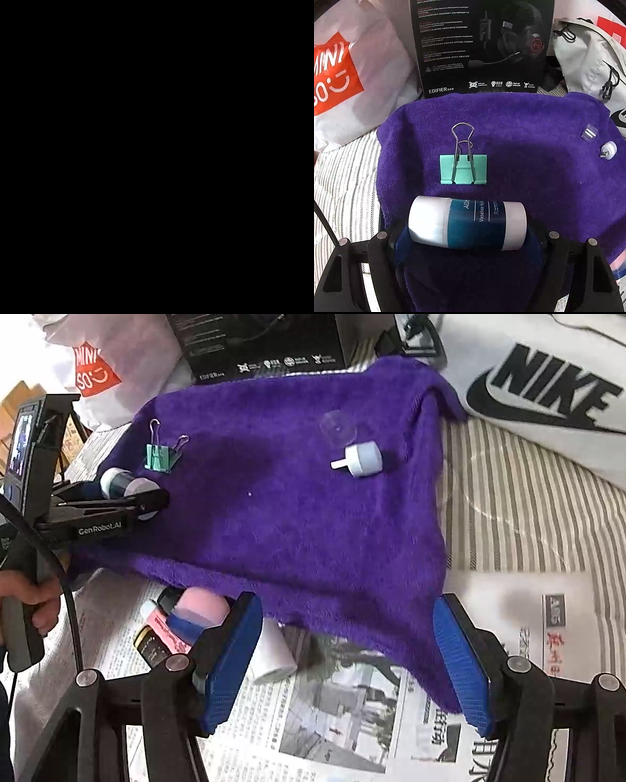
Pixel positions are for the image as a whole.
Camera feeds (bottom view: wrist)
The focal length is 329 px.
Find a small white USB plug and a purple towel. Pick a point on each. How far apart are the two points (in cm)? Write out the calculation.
Small white USB plug: at (361, 462), depth ≈ 22.8 cm
Purple towel: at (299, 525), depth ≈ 23.0 cm
Offset in the image plane ≈ 6.3 cm
Depth offset = 23.0 − 22.8 = 0.2 cm
Total distance = √(offset in the image plane² + depth offset²) = √(6.3² + 0.2²) = 6.3 cm
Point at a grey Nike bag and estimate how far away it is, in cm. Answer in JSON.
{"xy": [571, 349], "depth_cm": 15.7}
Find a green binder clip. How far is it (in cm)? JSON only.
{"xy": [161, 457], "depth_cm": 29.3}
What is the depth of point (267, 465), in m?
0.271
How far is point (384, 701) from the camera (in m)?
0.158
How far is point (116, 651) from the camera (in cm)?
19.6
